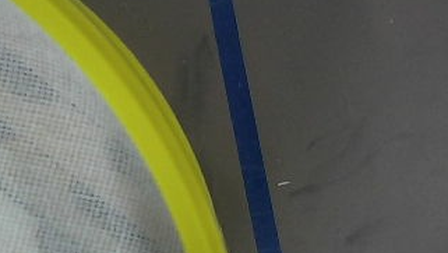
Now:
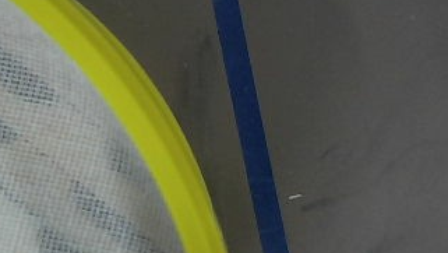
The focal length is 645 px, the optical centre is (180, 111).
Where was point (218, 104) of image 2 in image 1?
[214, 98]
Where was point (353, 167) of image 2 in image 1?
[337, 156]
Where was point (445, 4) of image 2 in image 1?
[421, 10]
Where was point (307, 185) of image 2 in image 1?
[295, 172]
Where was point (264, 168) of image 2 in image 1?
[255, 157]
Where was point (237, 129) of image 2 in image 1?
[232, 121]
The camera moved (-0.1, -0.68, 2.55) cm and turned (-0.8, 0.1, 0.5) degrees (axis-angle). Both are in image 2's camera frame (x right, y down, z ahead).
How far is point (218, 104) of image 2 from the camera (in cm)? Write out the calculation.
Match in image 1: (214, 98)
Lens distortion: small
Corrected for the turn = (214, 98) rotated by (0.8, -0.1, -0.5) degrees = (213, 89)
Disparity in y = 89 - 104 = -15 px
Pixels from centre = 89 - 111 = -22 px
Depth = (focal length · move down - pixels from centre · move ahead) / disparity = (645 · (-0.68) - (-22) · 2.55) / (-15) = (-438.6 - (-56.1)) / (-15) = -382.5 / (-15) = 25.5 cm
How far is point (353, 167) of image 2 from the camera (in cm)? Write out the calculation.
Match in image 1: (337, 156)
Lens distortion: small
Corrected for the turn = (337, 156) rotated by (0.8, -0.1, -0.5) degrees = (336, 146)
Disparity in y = 146 - 167 = -21 px
Pixels from centre = 146 - 111 = 35 px
Depth = (focal length · move down - pixels from centre · move ahead) / disparity = (645 · (-0.68) - 35 · 2.55) / (-21) = (-438.6 - 89.25) / (-21) = -527.85 / (-21) = 25.1 cm
